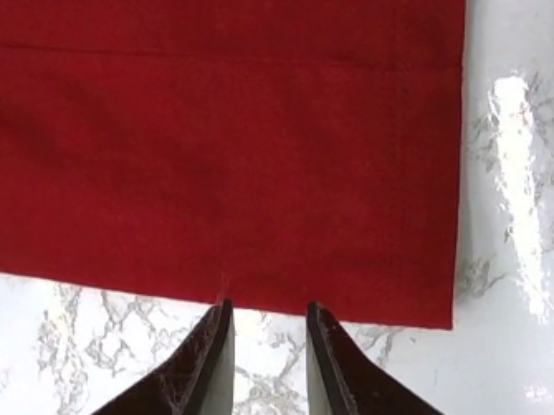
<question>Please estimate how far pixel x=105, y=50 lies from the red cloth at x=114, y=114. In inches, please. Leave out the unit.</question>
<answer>0.9</answer>
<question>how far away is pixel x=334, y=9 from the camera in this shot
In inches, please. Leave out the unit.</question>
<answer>8.0</answer>
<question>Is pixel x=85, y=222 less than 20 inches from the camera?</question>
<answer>yes</answer>
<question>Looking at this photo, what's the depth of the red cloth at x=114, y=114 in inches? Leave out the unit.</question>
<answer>9.0</answer>
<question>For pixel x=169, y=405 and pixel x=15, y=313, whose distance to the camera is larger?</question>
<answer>pixel x=15, y=313</answer>
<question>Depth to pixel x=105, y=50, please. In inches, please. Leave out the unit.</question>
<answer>8.8</answer>
